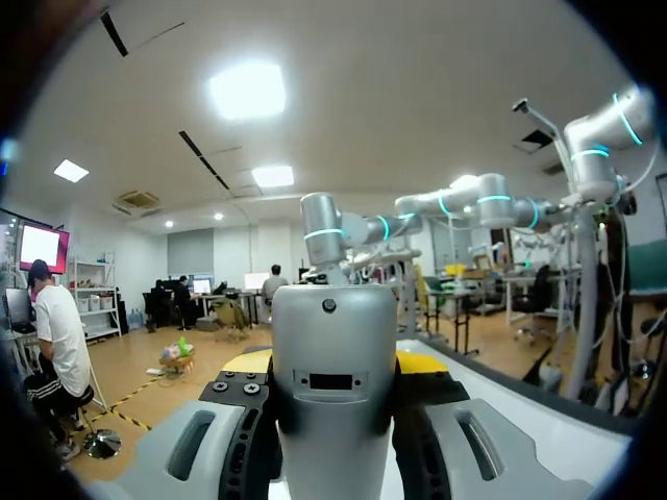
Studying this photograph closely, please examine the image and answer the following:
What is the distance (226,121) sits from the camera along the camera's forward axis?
68.20 inches

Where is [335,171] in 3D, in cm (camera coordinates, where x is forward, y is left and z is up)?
(329.1, 6.0, 136.3)

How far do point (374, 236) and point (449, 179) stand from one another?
12.227 feet

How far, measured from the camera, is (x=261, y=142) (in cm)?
226.8

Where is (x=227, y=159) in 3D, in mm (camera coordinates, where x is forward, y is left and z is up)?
(2476, 1486, 1312)

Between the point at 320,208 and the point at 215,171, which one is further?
the point at 215,171

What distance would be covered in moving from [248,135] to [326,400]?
2.69 meters

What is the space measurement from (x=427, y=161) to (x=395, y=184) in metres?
0.95

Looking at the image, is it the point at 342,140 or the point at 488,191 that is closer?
the point at 488,191

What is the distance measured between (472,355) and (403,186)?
126.47 inches

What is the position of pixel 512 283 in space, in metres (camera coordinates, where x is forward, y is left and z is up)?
(2.896, -2.953, -0.443)

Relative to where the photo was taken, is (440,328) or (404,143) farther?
(440,328)

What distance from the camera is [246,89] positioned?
1.31 meters

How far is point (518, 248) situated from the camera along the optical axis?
2.83 metres

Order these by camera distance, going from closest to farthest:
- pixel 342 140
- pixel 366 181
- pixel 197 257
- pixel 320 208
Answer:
pixel 320 208 < pixel 342 140 < pixel 366 181 < pixel 197 257

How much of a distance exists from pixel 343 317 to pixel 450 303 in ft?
14.65

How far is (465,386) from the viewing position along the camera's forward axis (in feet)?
1.13

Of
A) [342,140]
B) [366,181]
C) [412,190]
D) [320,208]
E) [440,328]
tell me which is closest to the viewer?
[320,208]

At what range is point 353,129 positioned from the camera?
2246 mm

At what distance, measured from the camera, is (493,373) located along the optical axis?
36.0 cm

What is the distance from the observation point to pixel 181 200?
330.6 centimetres

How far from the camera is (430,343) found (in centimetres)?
67.4

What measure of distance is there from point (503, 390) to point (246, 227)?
213.56 inches
